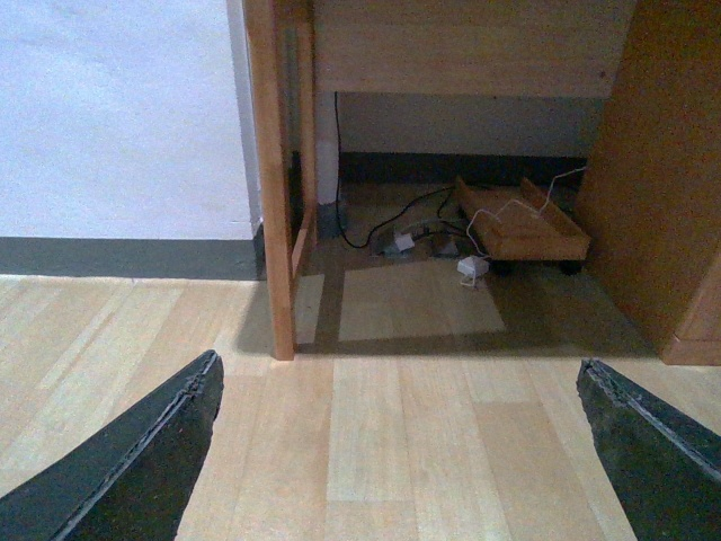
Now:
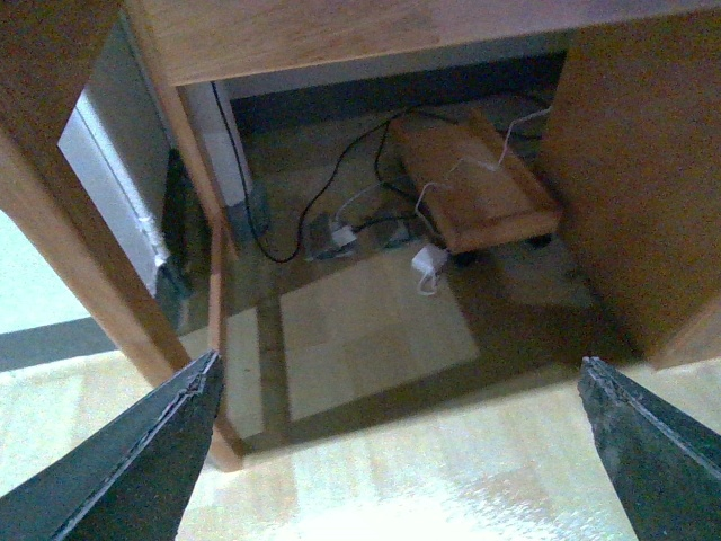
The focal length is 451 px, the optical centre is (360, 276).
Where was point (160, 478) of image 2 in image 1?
on the gripper
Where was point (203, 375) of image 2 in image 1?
on the gripper
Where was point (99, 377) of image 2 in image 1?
hidden
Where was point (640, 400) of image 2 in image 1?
on the gripper
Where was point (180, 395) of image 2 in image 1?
on the gripper
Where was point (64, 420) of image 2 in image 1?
hidden
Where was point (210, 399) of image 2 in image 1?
on the gripper
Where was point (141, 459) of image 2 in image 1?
on the gripper
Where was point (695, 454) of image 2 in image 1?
on the gripper
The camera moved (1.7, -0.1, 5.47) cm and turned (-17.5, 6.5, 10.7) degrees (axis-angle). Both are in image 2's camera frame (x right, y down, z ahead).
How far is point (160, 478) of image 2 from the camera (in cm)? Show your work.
Same point in image 1: it moves with the camera, so can't triangulate
Estimated depth ~ 7.6 cm
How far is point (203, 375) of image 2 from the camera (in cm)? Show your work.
Same point in image 1: it moves with the camera, so can't triangulate
Estimated depth ~ 8.8 cm
